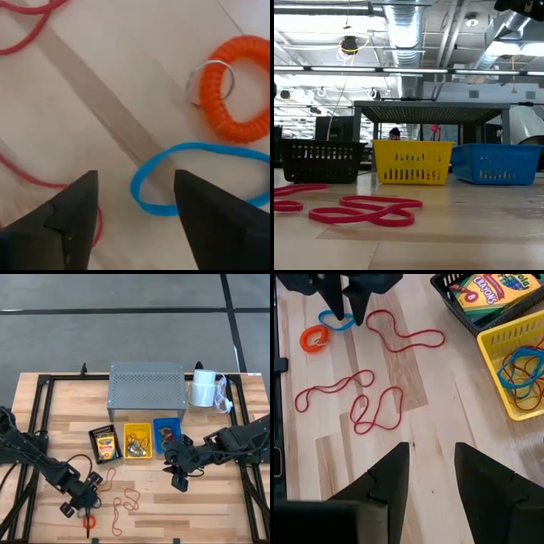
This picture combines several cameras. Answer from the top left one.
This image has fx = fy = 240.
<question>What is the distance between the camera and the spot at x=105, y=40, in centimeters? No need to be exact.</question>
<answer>13 cm</answer>
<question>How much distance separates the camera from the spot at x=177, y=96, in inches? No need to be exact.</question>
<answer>5 in</answer>
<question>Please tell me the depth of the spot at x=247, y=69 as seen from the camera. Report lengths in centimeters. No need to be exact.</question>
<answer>13 cm</answer>
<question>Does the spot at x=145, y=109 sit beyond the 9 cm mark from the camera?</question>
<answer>Yep</answer>
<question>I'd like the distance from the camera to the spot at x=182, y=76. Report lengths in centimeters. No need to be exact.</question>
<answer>13 cm</answer>
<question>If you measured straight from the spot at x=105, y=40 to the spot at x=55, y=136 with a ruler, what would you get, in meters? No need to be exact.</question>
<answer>0.06 m</answer>
